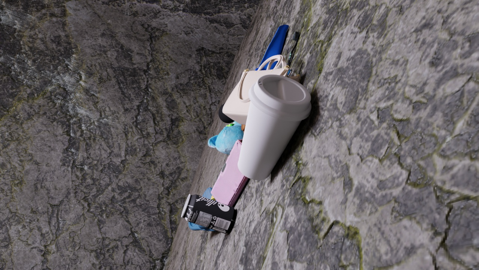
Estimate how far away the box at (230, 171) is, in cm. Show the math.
Opposite edges: (241, 139), (211, 198)
Physical size across the line of sight ≈ 19.9 cm
Apparent size = √((241 - 211)² + (198 - 139)²) = 66 px
Focal length ≈ 340 px
Depth = focal length · physical size / apparent size = 340 · 19.9 / 66 = 102.5 cm
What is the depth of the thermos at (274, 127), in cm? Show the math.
Opposite edges: (299, 82), (240, 171)
Physical size across the line of sight ≈ 23.3 cm
Apparent size = √((299 - 240)² + (171 - 82)²) = 107 px
Depth = focal length · physical size / apparent size = 340 · 23.3 / 107 = 74.0 cm
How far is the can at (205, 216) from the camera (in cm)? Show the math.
Opposite edges: (184, 205), (235, 222)
Physical size across the line of sight ≈ 15.6 cm
Apparent size = √((235 - 184)² + (222 - 205)²) = 54 px
Depth = focal length · physical size / apparent size = 340 · 15.6 / 54 = 98.2 cm
